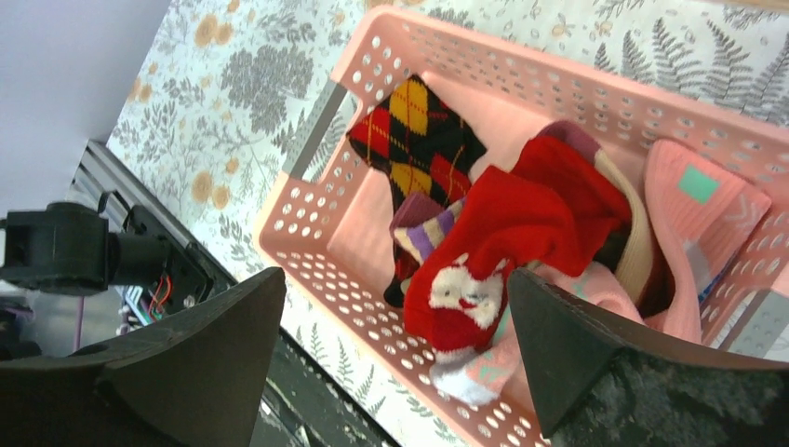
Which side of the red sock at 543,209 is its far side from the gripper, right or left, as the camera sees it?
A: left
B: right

B

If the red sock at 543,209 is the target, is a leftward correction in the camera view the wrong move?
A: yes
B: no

A

